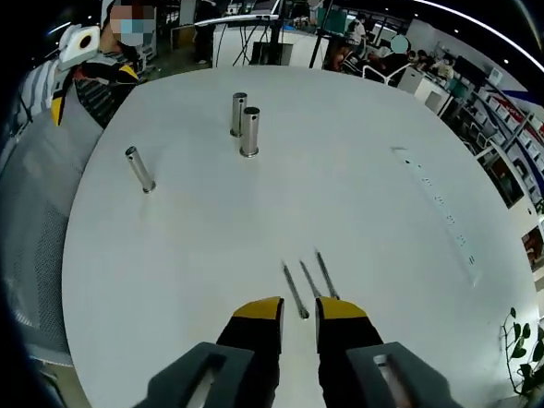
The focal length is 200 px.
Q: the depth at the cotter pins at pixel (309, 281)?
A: Around 17.0 cm.
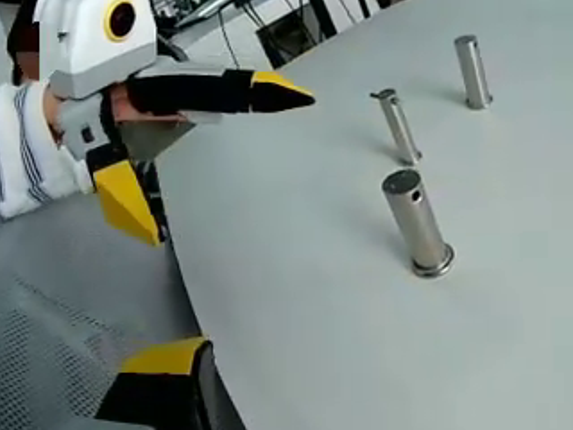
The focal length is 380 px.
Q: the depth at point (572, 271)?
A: Around 15.5 cm.
